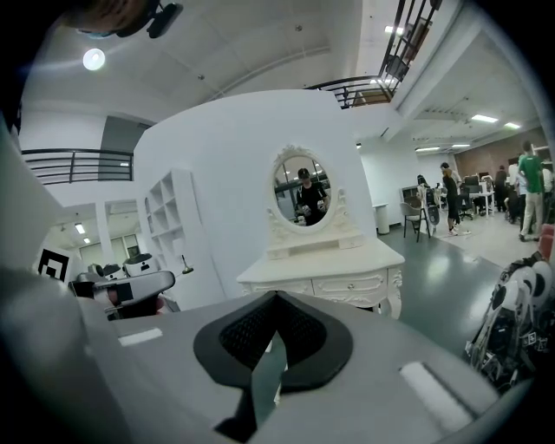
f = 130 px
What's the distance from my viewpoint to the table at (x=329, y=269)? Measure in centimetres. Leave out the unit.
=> 64.2
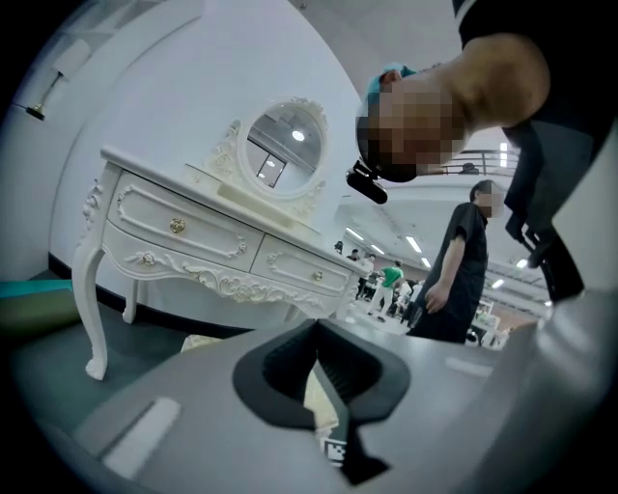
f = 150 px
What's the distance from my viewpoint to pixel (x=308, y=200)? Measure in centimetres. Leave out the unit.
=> 84.5
